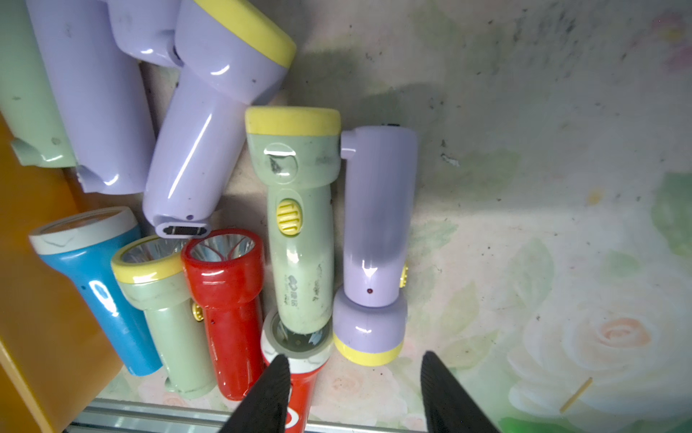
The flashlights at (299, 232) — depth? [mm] roughly 127 millimetres
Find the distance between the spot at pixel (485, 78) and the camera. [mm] roughly 128 millimetres
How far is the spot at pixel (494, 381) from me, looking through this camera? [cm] roughly 19.0 centimetres
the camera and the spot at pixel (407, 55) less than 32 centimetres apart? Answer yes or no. yes
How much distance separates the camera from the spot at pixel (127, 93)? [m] roughly 0.128 metres
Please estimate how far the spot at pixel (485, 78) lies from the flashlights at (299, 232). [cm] roughly 12.3 centimetres
